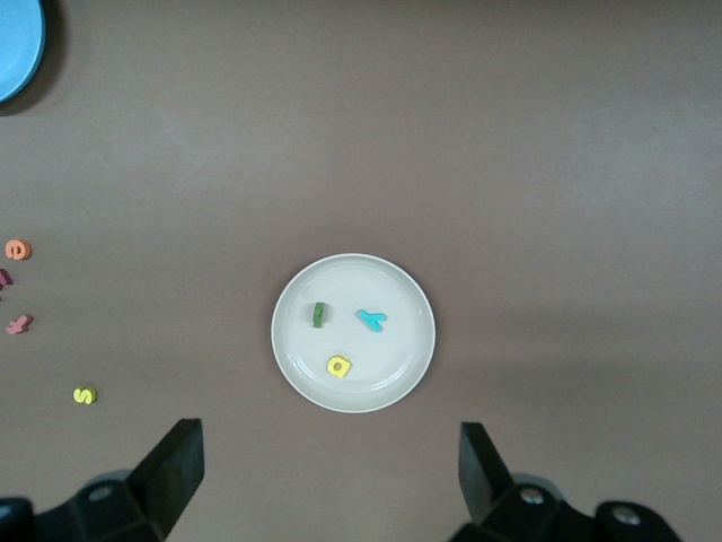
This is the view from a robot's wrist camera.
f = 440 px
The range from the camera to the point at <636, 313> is 53.6cm.
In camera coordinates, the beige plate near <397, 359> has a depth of 55.1cm.
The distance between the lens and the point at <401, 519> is 58.5cm.
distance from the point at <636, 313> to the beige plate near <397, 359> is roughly 30.1cm
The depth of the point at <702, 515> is 56.5cm.
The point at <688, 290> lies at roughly 52.9cm from the camera.
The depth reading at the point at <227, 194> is 53.7cm.
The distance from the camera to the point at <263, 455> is 58.2cm.
